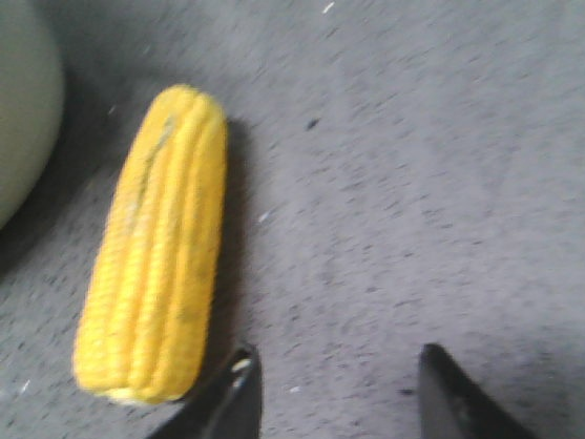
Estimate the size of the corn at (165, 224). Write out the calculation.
True size ≈ 14.6 cm
Edge pixels: (127, 402), (194, 89)
Apparent size = √((194 - 127)² + (402 - 89)²) = 320 px
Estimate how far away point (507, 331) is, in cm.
23.1
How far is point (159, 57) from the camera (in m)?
0.315
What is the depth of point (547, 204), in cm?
25.6
